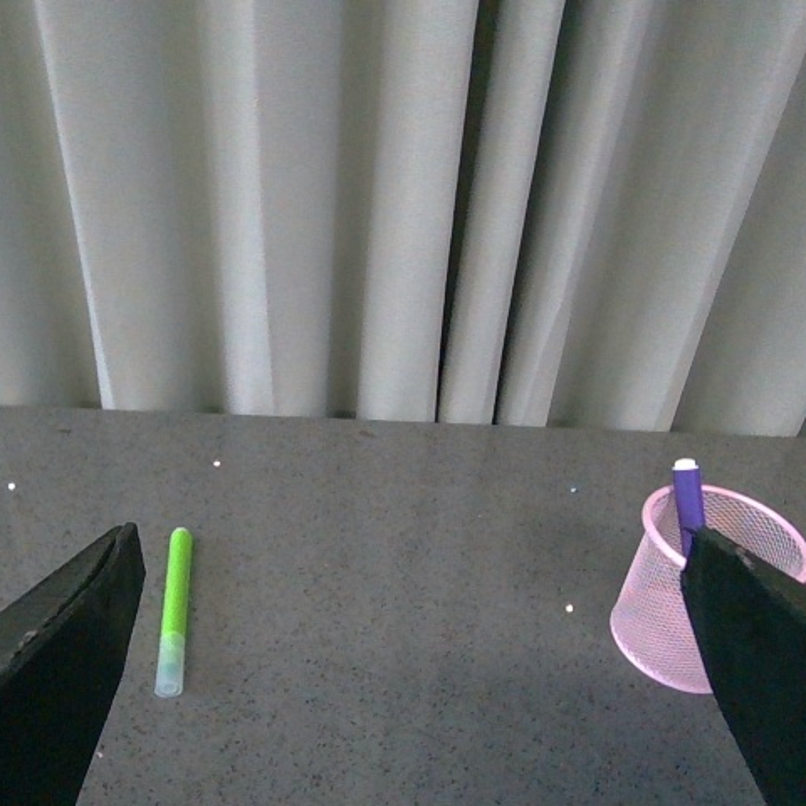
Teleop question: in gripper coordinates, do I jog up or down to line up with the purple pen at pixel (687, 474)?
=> It's down in the gripper's frame.
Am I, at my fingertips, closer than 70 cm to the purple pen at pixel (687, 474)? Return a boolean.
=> true
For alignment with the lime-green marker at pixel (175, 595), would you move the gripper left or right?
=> Left!
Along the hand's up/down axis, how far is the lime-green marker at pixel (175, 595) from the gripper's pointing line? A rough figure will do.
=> 25 cm down in the tool frame.
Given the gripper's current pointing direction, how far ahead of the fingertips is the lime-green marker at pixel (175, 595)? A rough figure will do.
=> Around 24 cm forward.
